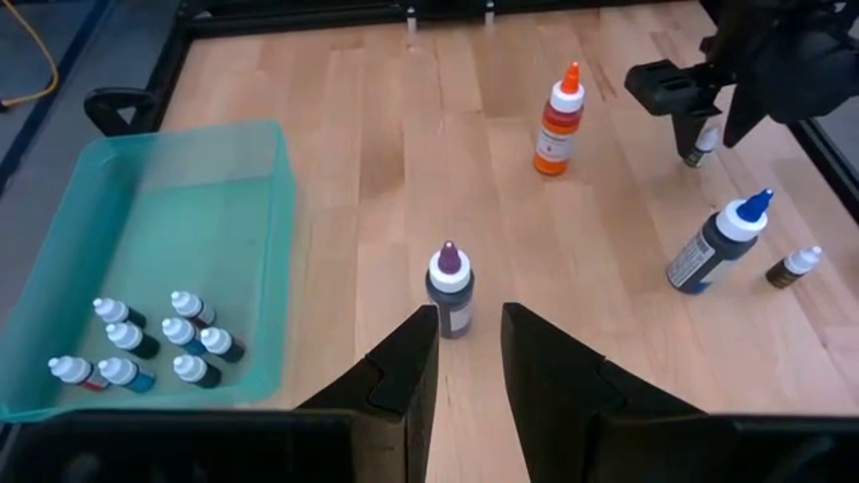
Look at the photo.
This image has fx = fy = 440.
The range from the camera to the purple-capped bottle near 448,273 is 28.5 cm.
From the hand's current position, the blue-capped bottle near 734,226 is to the right.
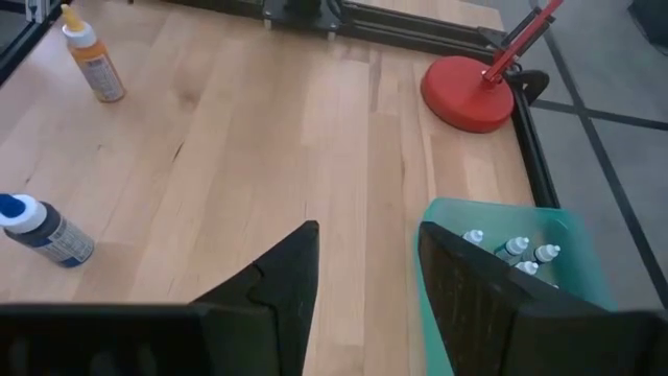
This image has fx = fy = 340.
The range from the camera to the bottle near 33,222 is 26.3 cm.
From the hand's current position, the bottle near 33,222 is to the left.
